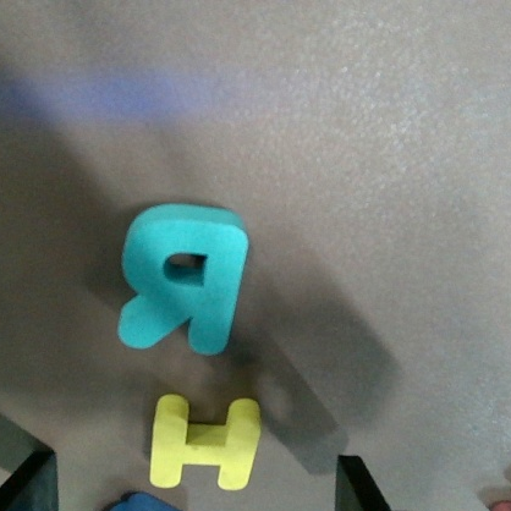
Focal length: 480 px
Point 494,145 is 0.0cm above the table.
